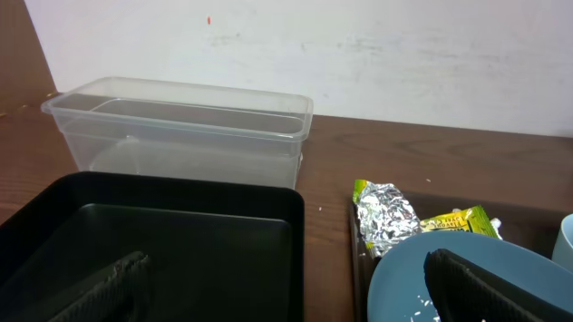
* **point (534, 292) distance from viewpoint (cm):** 24.7
* **proximity winner point (284, 234) vs point (36, 30):** point (284, 234)
* **nearer to lens (point (559, 289) / point (159, 190)):** point (559, 289)
* **point (14, 211) depth estimate (cm):** 33.7
* **camera-to-point (32, 111) distance (cm):** 56.7
